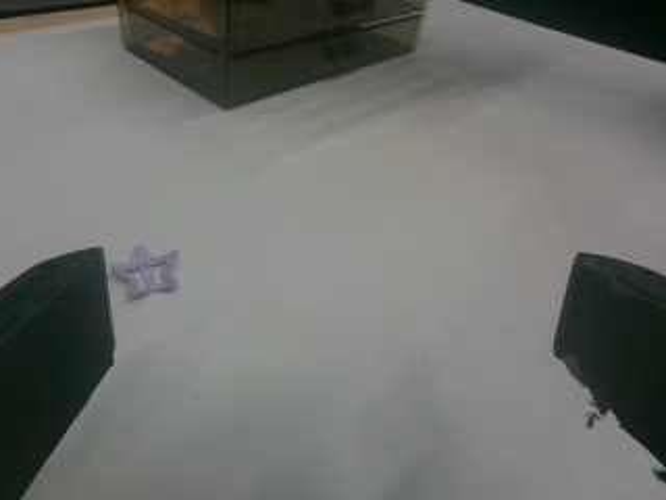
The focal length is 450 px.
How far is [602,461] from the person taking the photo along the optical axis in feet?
0.531

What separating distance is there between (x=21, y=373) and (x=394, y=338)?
14.4cm

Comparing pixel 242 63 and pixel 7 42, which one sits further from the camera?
pixel 7 42

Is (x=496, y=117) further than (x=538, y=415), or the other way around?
(x=496, y=117)

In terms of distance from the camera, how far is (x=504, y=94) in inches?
15.51

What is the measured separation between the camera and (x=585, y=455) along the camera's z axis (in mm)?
162

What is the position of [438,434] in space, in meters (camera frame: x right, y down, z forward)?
(0.035, 0.063, 0.157)

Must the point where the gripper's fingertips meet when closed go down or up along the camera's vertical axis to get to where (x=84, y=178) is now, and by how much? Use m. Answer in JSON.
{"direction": "up", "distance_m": 0.045}

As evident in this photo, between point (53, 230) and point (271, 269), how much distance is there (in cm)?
10.1

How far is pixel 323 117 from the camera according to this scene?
1.029ft

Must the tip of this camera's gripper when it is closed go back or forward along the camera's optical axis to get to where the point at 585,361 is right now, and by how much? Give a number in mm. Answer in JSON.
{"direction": "back", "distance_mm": 30}

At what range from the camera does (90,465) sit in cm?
12.8

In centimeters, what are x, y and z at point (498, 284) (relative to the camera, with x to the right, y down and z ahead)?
(7.6, 1.6, 21.8)

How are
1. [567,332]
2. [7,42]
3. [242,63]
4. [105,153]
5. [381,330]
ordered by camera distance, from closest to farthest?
[567,332] < [381,330] < [105,153] < [242,63] < [7,42]

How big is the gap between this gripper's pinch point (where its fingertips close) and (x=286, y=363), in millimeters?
65

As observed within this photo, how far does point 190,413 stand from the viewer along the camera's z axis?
0.477ft

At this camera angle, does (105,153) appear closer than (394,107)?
Yes

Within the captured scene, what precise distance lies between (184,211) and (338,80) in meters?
0.203

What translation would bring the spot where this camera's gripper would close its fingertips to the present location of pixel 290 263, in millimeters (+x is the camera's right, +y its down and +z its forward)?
(-19, -1, 91)

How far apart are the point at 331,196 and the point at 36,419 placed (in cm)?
19.9

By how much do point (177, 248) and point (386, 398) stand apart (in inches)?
4.31

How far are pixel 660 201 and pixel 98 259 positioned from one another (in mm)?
336

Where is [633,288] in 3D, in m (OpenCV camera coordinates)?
(0.047, 0.006, 0.075)

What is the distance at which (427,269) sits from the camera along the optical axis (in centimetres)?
21.7

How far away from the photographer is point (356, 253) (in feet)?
0.714

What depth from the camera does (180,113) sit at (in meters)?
0.288

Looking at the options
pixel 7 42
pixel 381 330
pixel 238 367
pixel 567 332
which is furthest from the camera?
pixel 7 42
